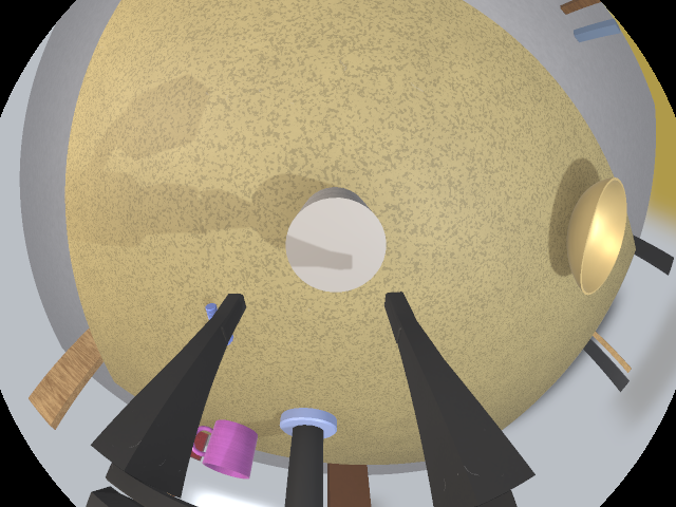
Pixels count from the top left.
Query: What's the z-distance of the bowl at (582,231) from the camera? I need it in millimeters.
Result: 135 mm.
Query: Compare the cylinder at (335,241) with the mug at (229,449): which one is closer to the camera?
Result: The cylinder.
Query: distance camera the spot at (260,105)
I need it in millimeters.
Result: 140 mm.
